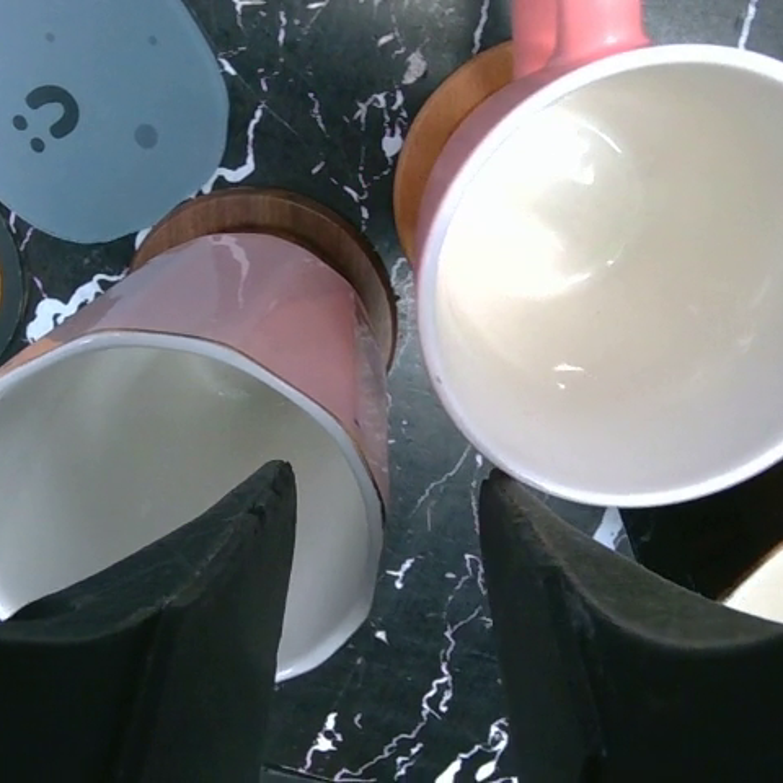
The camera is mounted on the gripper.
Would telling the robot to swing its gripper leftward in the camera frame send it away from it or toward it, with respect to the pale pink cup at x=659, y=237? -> away from it
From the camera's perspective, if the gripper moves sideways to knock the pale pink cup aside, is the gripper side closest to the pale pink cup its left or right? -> right
